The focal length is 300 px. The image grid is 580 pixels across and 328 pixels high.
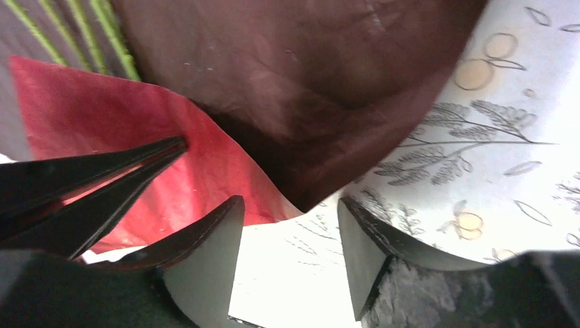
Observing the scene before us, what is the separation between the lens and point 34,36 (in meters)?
0.238

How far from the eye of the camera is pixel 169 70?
17.6 cm

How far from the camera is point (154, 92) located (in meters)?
0.187

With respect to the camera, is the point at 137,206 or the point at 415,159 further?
the point at 137,206

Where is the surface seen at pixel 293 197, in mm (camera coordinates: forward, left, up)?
(165, 0, -17)

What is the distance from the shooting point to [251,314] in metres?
0.246

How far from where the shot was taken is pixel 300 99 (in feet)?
0.459

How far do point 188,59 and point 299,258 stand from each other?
13.5 centimetres

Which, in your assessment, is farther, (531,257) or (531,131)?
(531,131)

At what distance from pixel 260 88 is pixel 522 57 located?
10.5 cm

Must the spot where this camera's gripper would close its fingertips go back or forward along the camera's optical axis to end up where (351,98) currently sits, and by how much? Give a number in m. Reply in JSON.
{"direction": "back", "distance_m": 0.022}

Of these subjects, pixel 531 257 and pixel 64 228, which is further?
pixel 64 228

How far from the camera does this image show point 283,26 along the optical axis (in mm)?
129

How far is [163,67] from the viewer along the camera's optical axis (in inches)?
6.99

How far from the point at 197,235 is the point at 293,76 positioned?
0.083 meters

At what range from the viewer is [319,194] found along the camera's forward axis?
15.4 cm

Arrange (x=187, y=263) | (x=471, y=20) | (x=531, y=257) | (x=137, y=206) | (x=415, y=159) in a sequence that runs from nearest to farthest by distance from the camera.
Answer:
(x=531, y=257)
(x=187, y=263)
(x=471, y=20)
(x=415, y=159)
(x=137, y=206)

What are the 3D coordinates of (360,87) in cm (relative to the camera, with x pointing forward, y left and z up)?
(12.4, -2.8, 3.3)

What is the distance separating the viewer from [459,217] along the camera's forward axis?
12.3cm

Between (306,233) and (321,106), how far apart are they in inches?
3.01

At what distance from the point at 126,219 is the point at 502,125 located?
271 millimetres

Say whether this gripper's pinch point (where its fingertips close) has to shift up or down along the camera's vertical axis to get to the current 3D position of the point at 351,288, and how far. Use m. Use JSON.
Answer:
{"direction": "down", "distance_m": 0.033}

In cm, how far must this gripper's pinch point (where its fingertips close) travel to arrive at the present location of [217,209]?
4.0

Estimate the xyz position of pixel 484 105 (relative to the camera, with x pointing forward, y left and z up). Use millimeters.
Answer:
(103, -67, 22)

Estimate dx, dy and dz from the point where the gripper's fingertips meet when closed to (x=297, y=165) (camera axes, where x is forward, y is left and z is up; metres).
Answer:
(0.007, -0.003, 0.020)

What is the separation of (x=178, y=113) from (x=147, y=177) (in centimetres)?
4.5

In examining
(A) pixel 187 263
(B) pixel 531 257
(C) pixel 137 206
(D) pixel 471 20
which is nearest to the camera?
(B) pixel 531 257
